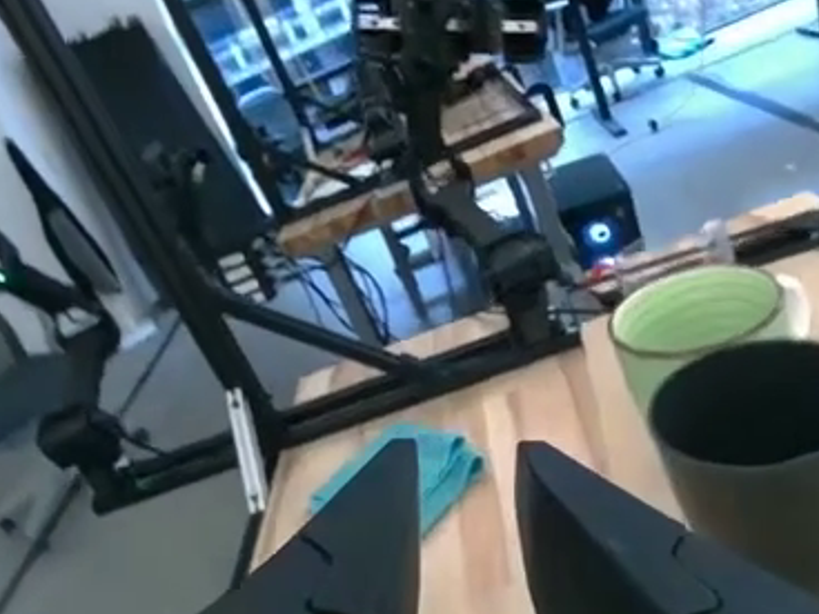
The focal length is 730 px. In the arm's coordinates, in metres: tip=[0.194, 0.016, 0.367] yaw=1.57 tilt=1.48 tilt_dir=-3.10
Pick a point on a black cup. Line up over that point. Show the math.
Black cup: at (764, 472)
Going straight down, the gripper lands: below the picture
Gap right in the picture ≈ 0.066 m
Gap up in the picture ≈ 0.099 m
Picture right, in the arm's axes = (cos(yaw), sin(yaw)) = (cos(1.57), sin(1.57)) = (0.001, 1.000)
Picture up, in the arm's axes = (-sin(yaw), cos(yaw)) = (-1.000, 0.001)
Move = gap right × picture right + gap up × picture up = 0.066 × (0.001, 1.000) + 0.099 × (-1.000, 0.001) = (-0.099, 0.066) m
New position = tip + move = (0.194, 0.016) + (-0.099, 0.066) = (0.095, 0.082) m
Length of the move = √((-0.099)² + 0.066²) = 0.119 m
Lined up before the move (within 0.02 m)? 0.119 ≥ 0.02, so no
